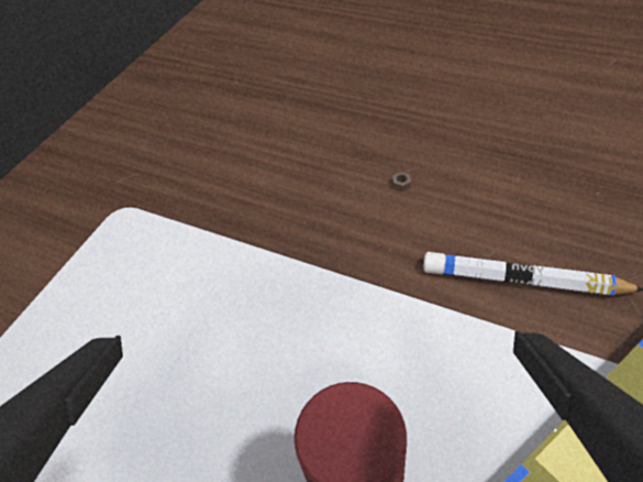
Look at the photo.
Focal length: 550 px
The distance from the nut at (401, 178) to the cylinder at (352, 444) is 0.18 meters.
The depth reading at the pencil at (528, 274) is 0.26 meters.
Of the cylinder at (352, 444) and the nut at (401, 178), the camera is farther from the nut.
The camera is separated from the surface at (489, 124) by 0.34 meters.
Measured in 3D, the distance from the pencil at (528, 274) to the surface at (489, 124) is 0.12 meters.
